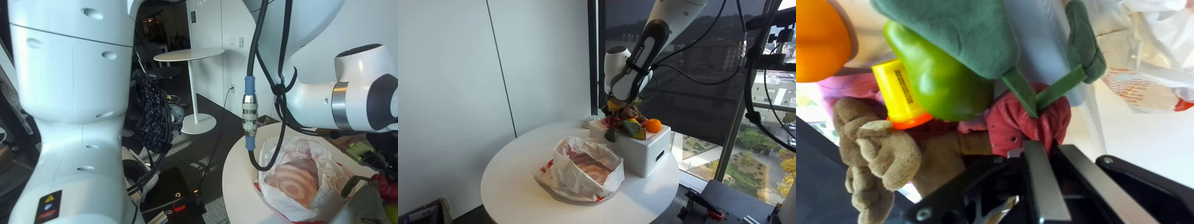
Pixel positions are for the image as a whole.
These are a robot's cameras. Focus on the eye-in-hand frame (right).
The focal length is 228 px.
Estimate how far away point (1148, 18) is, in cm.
19.0
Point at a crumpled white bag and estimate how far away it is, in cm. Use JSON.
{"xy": [1156, 59], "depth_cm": 21.7}
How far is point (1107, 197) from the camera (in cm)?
8.6
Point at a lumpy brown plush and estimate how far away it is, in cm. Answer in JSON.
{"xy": [893, 152], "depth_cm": 18.5}
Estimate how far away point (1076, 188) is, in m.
0.108
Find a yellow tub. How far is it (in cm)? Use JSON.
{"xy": [896, 90], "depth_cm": 18.6}
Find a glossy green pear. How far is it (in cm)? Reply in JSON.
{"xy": [929, 74], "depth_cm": 14.5}
